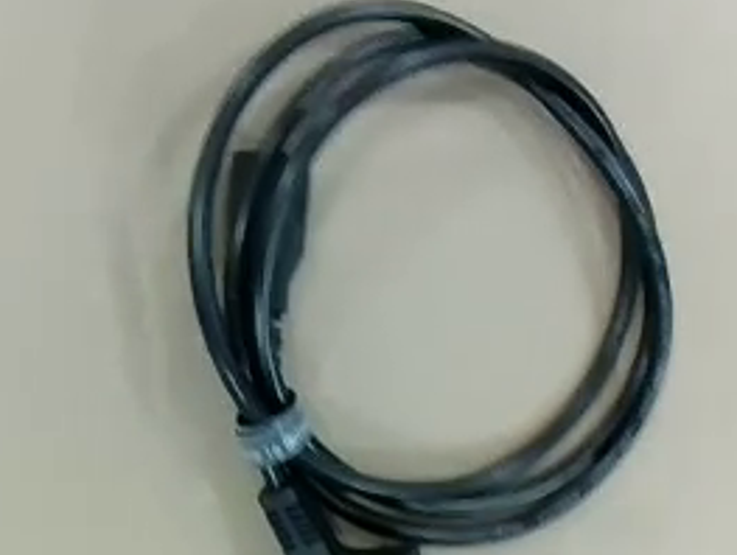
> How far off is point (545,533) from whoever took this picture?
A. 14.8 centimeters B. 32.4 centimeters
B. 32.4 centimeters
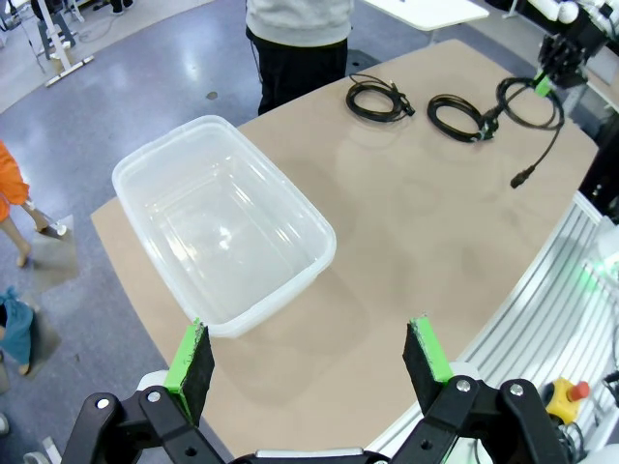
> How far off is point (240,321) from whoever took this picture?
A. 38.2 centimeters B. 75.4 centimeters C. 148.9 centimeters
A. 38.2 centimeters
